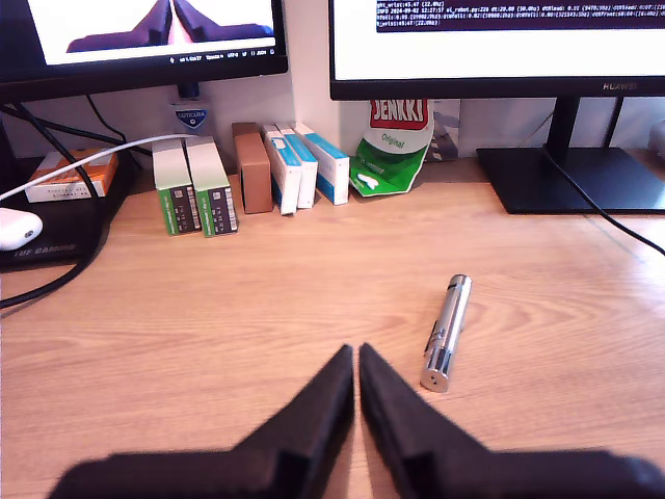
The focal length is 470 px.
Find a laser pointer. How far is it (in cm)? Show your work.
Pixel: (447, 332)
Edge pixels: (433, 329), (459, 335)
Apparent span = sqrt((459 - 433)**2 + (335 - 329)**2) = 27 px
Real span ~ 1.7 cm
Distance from the camera = focal length * real span / apparent span = 470 * 1.7 / 27 = 29.6 cm
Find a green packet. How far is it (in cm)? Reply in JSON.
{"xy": [390, 155], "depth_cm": 58.2}
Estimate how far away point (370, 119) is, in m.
0.620
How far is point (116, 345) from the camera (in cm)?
32.7
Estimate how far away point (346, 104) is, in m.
0.609
